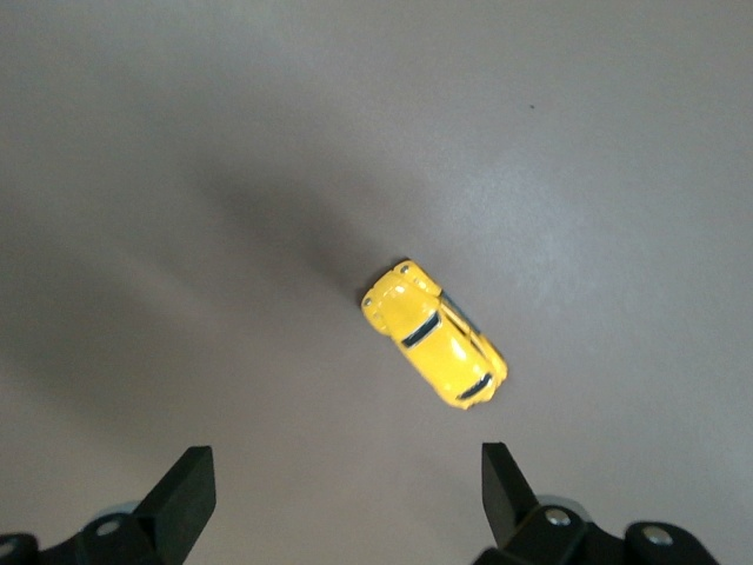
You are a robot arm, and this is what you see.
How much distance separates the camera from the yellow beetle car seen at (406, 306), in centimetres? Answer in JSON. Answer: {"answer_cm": 27.6}
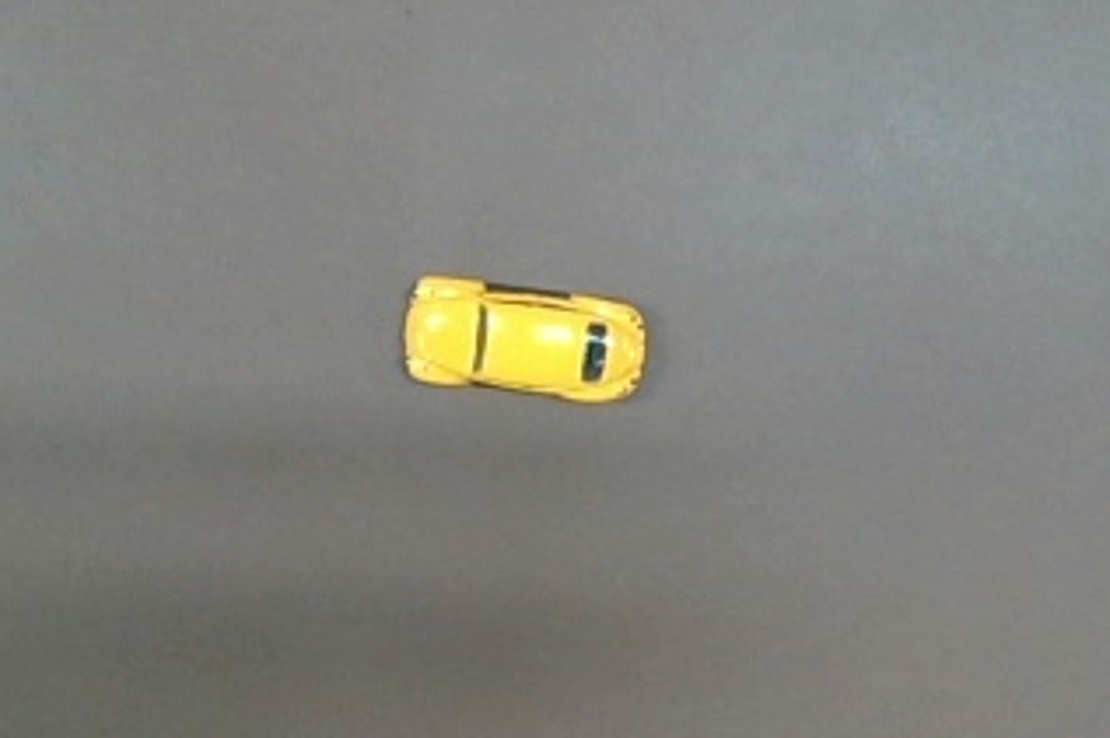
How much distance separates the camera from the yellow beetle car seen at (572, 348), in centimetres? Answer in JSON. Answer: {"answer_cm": 58.9}
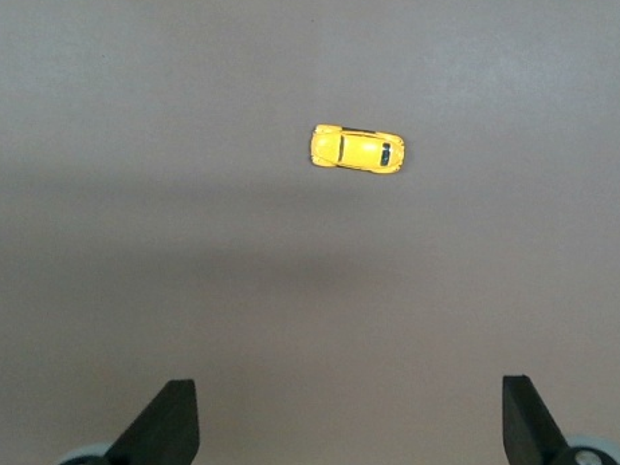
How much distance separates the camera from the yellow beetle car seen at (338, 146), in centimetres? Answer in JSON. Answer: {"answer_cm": 58.3}
